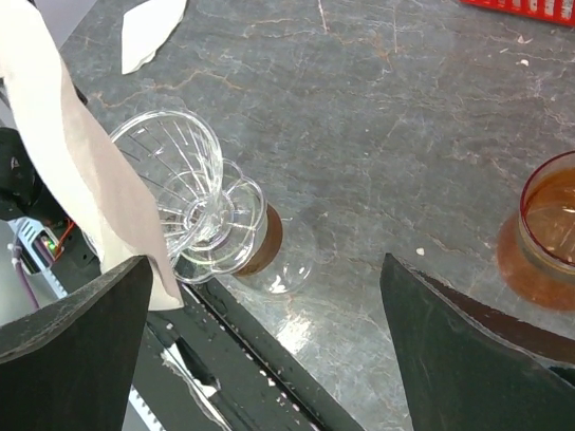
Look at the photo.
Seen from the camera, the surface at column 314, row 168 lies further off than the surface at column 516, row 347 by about 39.9 cm.
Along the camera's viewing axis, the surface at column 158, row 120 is 29.6 cm out.
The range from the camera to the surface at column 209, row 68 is 57.2 cm.
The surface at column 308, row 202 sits 46.8 cm from the camera.
